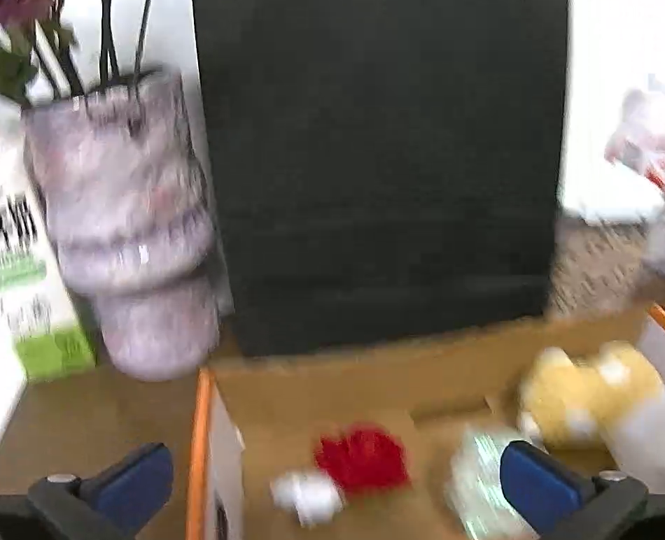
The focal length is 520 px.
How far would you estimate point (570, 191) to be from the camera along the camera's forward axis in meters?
0.403

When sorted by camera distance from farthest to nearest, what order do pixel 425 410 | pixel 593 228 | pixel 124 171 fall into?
pixel 593 228
pixel 425 410
pixel 124 171

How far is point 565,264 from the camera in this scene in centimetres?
41.4

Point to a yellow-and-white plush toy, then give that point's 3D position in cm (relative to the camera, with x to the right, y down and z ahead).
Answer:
(598,399), at (17.4, 8.2, 30.2)

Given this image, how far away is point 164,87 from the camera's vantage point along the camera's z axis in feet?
1.097

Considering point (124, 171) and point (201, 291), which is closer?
point (124, 171)

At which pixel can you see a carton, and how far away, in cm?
[20, 270], 38.5 cm

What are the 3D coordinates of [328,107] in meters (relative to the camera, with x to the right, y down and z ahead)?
(-0.003, -0.109, 0.337)

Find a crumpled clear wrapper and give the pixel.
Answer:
(479,480)

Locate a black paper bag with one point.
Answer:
(384, 144)

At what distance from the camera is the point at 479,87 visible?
1.085ft

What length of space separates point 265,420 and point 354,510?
0.294 feet

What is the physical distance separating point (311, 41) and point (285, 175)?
9.5 cm

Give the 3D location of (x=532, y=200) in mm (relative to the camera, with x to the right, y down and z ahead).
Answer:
(150, -54, 372)

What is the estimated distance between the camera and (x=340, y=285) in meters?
0.401

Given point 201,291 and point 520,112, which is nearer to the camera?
point 520,112

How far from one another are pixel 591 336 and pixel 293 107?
264 mm

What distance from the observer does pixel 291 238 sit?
0.380 m

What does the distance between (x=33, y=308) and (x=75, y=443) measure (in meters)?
0.125

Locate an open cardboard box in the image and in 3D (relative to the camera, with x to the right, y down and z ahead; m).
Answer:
(342,368), at (0.007, 0.063, 0.333)

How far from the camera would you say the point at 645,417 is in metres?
0.280

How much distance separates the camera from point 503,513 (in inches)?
9.78
